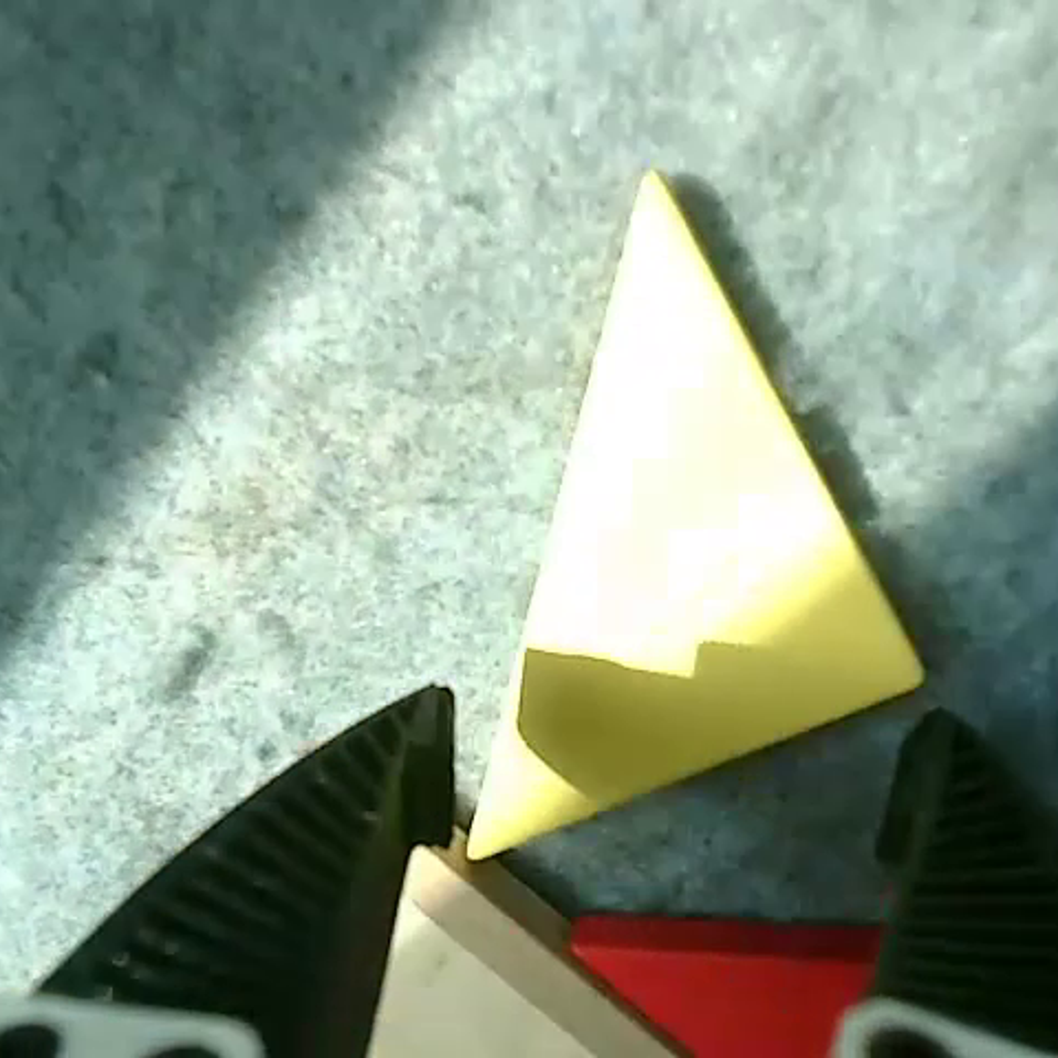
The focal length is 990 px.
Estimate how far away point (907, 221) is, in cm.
11.4
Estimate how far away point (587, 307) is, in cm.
12.4
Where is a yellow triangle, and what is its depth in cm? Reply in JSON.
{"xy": [691, 552], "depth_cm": 12.8}
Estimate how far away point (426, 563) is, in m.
0.140
